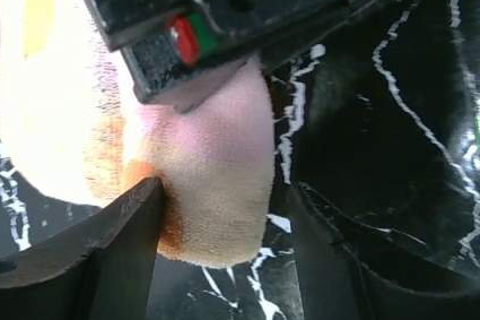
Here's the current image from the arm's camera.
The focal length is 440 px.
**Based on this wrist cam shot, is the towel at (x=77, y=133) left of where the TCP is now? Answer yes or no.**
Yes

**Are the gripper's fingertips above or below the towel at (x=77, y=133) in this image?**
Below

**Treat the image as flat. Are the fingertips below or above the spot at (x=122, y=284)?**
Above

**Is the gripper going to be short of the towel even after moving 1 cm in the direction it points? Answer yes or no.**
Yes

